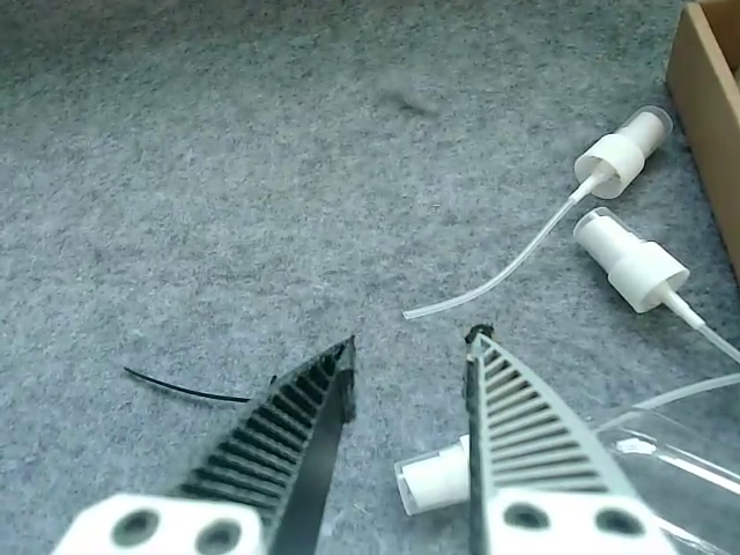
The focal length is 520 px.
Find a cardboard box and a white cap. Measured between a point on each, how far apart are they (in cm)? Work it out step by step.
Cardboard box: at (705, 54), depth ≈ 20.5 cm
White cap: at (626, 149), depth ≈ 21.6 cm
Difference across the image ≈ 4.4 cm
Depth difference = 21.6 − 20.5 = 1.1 cm
Distance = √(difference across the image² + depth difference²) = √(4.4² + 1.1²) = 4.5 cm
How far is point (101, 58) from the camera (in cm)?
36.3
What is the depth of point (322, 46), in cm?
32.0
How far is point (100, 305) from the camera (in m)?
0.261
